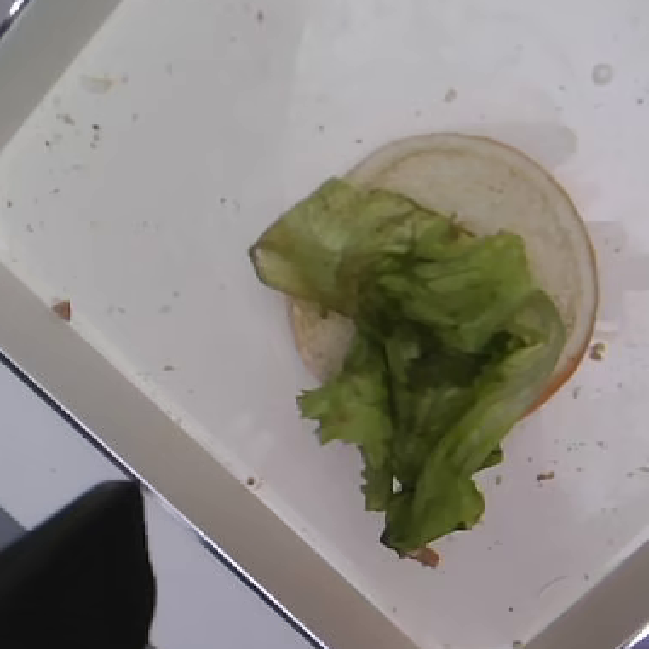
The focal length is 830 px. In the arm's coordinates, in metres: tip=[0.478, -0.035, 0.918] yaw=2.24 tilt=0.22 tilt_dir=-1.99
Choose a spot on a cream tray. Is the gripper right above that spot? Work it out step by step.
Cream tray: at (142, 123)
Where the gripper would land: (471, 372)
Offset right in the image ~ -0.104 m
Offset up in the image ~ 0.065 m
Image right, in the arm's axes = (cos(yaw), sin(yaw)) = (cos(2.24), sin(2.24)) = (-0.620, 0.784)
Image up, in the arm's axes = (-sin(yaw), cos(yaw)) = (-0.784, -0.620)
Move = offset right * image right + offset up * image up = -0.104 * (-0.620, 0.784) + 0.065 * (-0.784, -0.620) = (0.014, -0.122) m
New position = tip + move = (0.478, -0.035) + (0.014, -0.122) = (0.492, -0.157) m
Length of the move = sqrt(0.014**2 + (-0.122)**2) = 0.123 m
Lined up (within 0.02 m)? 0.123 >= 0.02, so no
